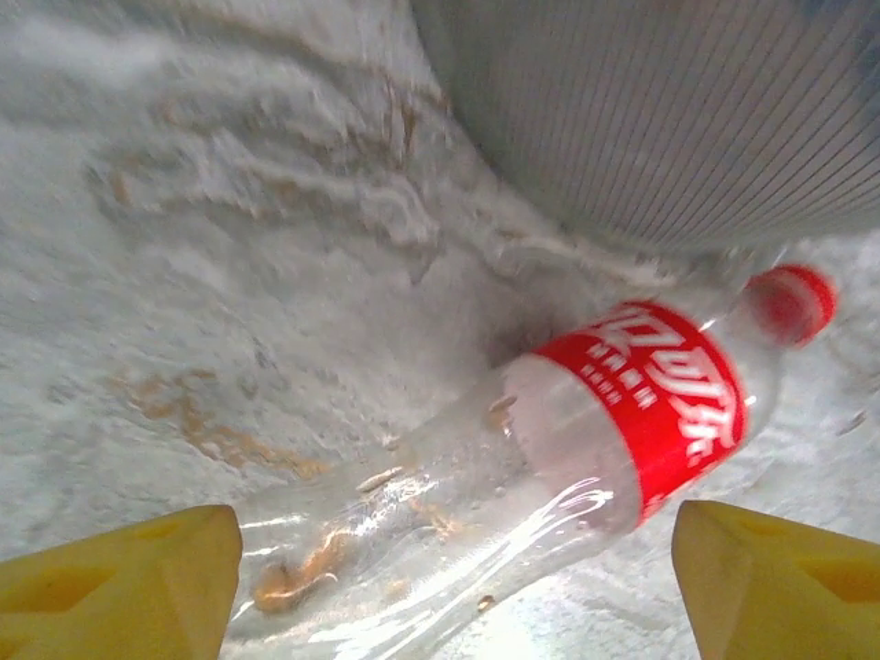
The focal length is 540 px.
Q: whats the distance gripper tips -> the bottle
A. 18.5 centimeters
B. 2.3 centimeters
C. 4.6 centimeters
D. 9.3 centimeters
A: D. 9.3 centimeters
